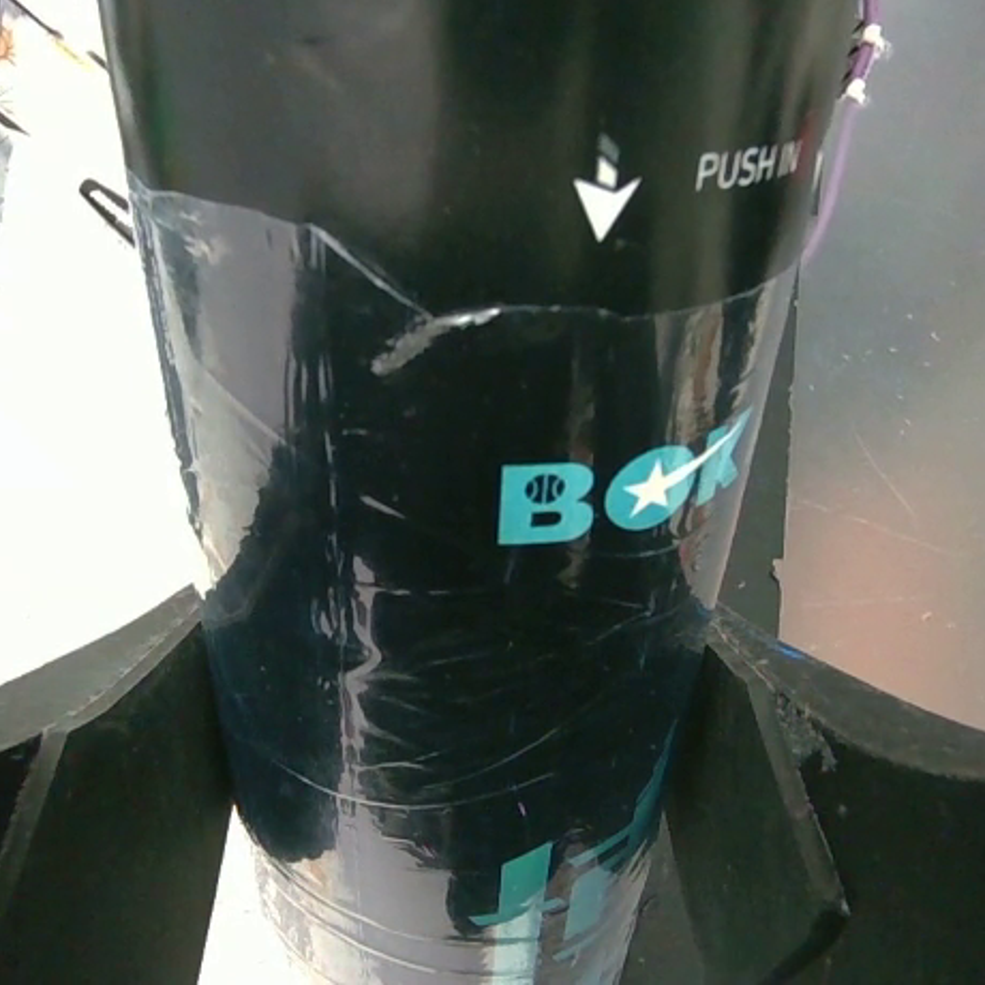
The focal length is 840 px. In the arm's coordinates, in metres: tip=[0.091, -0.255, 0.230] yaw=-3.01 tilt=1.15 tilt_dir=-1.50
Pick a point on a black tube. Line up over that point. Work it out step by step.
Black tube: pixel (435, 279)
Where the gripper would land: (450, 580)
Error right in the image ≈ -0.012 m
Error up in the image ≈ 0.008 m
Image right, in the arm's axes = (cos(yaw), sin(yaw)) = (cos(-3.01), sin(-3.01)) = (-0.991, -0.131)
Image up, in the arm's axes = (-sin(yaw), cos(yaw)) = (0.131, -0.991)
Move = error right × image right + error up × image up = -0.012 × (-0.991, -0.131) + 0.008 × (0.131, -0.991) = (0.013, -0.006) m
Goal = tip + move = (0.091, -0.255) + (0.013, -0.006) = (0.104, -0.261) m
Distance to move = √(0.013² + (-0.006)²) = 0.014 m
Lined up before moving (within 0.02 m)? 0.014 < 0.02, so yes
